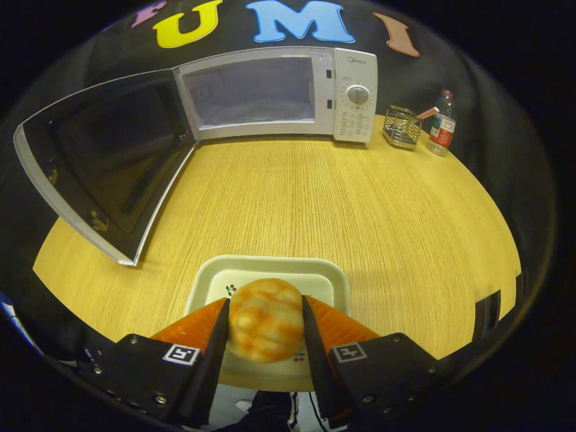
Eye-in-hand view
1. Is the wooden table at (357, 210) farther from the camera than the pale rectangular tray at (267, 270), or is it the other way around?
(1) the wooden table (2) the pale rectangular tray
1
2. Next: the round golden bun at (265, 317) or pixel (177, 306), which is closer to the camera?
(1) pixel (177, 306) (2) the round golden bun at (265, 317)
2
3. What is the distance between the camera and the worktop at (332, 204)?
(1) 10.5 inches (2) 15.3 inches
1
4. what is distance of pixel (276, 260) to the camera
(1) 11.7 inches (2) 7.2 inches (3) 4.5 inches (4) 18.8 inches
2
5. depth check: the cream tray at (213, 279) vs pixel (297, 150), which is farther
(1) the cream tray at (213, 279) (2) pixel (297, 150)
2
